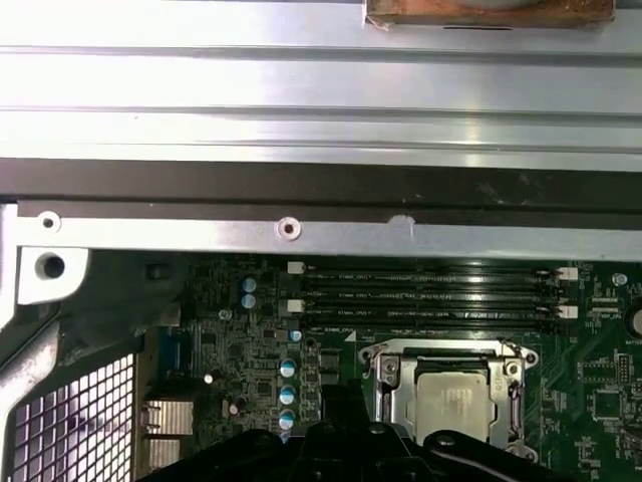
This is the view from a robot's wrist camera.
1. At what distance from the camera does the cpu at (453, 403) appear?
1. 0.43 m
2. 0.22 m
2
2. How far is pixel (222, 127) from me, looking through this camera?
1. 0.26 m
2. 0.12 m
1
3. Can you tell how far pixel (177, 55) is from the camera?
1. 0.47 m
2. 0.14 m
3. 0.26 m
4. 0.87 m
3
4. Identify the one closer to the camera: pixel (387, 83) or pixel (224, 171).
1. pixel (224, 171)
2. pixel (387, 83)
1
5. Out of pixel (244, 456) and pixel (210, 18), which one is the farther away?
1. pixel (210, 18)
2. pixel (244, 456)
1
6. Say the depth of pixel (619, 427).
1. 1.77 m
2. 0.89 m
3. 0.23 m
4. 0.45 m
3
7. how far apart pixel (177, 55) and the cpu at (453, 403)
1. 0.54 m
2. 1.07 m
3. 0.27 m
3
